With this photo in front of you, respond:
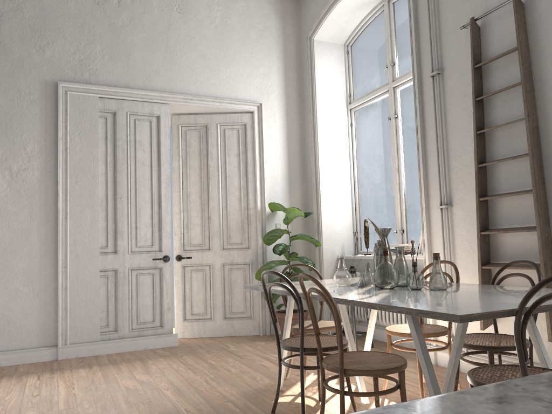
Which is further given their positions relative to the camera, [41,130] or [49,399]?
[41,130]

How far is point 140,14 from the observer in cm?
561

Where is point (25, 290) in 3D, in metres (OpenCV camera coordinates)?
(-2.55, 0.81, 4.86)

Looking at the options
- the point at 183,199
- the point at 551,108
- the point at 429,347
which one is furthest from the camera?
the point at 183,199

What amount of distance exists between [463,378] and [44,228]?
13.8 feet

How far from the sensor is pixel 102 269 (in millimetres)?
5201

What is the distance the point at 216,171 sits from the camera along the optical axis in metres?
6.04

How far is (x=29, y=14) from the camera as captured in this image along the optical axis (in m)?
5.11

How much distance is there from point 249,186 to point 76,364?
2.79 meters

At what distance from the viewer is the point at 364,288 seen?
300 centimetres

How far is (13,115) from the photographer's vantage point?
16.3 ft

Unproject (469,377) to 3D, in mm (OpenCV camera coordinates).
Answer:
(858, 734, 2116)

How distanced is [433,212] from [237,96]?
3.00 metres

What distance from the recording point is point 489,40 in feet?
12.0

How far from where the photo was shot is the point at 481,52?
147 inches

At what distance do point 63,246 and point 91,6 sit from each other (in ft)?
8.86

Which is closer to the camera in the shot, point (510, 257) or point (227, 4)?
point (510, 257)

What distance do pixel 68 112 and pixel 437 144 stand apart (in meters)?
3.82

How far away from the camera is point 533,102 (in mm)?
3294

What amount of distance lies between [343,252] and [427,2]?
3.03 m

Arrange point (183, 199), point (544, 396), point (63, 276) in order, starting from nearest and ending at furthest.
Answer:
point (544, 396), point (63, 276), point (183, 199)

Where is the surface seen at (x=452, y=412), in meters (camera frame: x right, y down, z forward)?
(0.10, 0.11, 0.26)

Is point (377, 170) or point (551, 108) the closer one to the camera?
point (551, 108)
